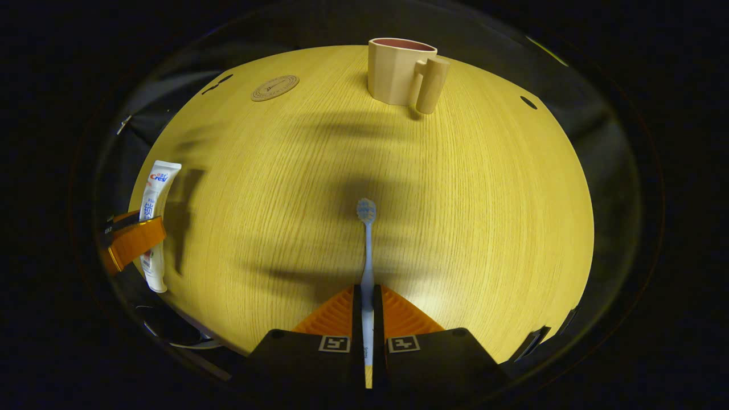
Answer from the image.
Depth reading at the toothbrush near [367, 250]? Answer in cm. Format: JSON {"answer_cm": 14.2}
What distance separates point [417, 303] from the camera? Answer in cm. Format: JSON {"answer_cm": 13.1}
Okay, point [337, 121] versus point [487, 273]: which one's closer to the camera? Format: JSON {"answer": "point [487, 273]"}
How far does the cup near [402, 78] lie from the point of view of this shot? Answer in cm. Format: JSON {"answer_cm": 14.7}
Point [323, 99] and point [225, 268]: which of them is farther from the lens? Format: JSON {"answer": "point [323, 99]"}
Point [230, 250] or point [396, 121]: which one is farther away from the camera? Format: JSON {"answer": "point [396, 121]"}
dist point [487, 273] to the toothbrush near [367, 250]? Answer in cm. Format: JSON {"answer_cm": 12.0}
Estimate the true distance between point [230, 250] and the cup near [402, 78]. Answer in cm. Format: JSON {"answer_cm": 27.0}
